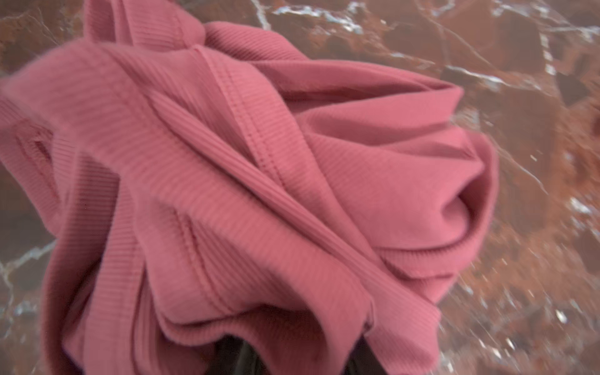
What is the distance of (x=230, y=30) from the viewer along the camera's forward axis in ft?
0.33

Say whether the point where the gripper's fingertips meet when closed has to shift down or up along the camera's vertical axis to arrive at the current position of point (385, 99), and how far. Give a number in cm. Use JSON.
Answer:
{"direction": "up", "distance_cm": 8.5}

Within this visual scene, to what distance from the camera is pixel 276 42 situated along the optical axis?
10.7 cm

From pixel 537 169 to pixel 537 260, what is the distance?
0.06 metres

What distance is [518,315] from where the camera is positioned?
13.7 cm

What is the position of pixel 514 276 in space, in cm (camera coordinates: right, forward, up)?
(14.2, 13.8, -5.5)

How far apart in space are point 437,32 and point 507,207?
11.9cm

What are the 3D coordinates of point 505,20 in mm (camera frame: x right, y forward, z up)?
(145, 147, 109)

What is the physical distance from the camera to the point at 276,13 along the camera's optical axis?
0.417 feet

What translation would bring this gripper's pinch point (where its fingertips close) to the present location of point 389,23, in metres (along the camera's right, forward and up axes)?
(0.060, 0.042, 0.149)

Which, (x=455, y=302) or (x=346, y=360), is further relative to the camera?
(x=455, y=302)

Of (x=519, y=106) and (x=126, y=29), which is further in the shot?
(x=519, y=106)

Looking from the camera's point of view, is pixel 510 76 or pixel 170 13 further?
pixel 510 76

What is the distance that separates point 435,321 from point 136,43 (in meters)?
0.15

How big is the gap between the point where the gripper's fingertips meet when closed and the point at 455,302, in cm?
10.8

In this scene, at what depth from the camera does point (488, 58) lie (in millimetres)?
144

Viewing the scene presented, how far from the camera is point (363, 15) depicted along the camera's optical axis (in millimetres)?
134

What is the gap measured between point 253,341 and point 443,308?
0.424 ft

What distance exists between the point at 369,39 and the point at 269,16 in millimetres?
64

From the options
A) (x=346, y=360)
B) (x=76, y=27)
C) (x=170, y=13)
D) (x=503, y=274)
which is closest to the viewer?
(x=346, y=360)

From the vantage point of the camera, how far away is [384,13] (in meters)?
0.14

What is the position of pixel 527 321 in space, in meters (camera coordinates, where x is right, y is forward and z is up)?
(0.150, 0.138, -0.083)

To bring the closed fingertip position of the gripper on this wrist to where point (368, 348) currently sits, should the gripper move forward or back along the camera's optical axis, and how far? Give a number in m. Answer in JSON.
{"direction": "back", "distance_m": 0.030}

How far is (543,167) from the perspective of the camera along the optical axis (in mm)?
145

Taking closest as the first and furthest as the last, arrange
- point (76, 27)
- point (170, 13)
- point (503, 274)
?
point (170, 13), point (76, 27), point (503, 274)

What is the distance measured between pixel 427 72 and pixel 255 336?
16.5 centimetres

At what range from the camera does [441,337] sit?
13.0 cm
